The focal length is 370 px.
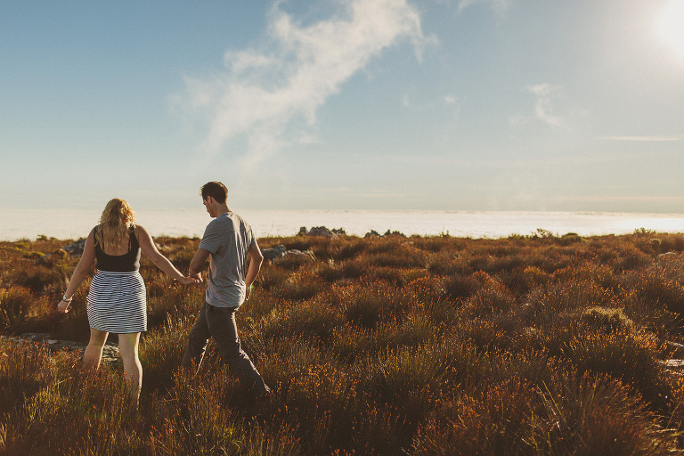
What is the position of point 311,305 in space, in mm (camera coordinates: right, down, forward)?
(-494, 1253, 6008)

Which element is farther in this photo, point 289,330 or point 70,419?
point 289,330

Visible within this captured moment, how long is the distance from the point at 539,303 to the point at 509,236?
16538mm

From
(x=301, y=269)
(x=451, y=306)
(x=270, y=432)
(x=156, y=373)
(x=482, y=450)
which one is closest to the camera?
(x=482, y=450)

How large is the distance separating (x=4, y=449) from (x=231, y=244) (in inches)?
82.6

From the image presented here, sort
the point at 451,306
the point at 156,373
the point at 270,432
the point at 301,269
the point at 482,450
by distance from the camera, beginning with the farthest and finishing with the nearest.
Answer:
the point at 301,269
the point at 451,306
the point at 156,373
the point at 270,432
the point at 482,450

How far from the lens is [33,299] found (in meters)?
7.33

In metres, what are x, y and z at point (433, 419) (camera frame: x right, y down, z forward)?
(0.78, 1.63, 3.18)

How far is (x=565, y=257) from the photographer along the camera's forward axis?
11805 mm

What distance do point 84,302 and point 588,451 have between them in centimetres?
824

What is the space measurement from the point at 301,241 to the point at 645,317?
12241 millimetres

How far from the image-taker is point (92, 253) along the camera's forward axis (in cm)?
369

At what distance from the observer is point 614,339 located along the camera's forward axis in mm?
4426

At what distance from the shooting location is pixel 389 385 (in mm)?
3861

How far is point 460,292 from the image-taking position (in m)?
8.10

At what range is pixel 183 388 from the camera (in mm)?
3484

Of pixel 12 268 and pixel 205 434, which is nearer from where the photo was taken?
pixel 205 434

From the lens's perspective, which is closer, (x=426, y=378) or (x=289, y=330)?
(x=426, y=378)

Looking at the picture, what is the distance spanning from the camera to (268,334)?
5250mm

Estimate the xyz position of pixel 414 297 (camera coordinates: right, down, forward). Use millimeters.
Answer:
(1325, 1276, 6824)

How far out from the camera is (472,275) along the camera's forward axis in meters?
8.82

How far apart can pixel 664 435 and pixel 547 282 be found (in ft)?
19.4

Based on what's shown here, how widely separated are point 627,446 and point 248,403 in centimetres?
311
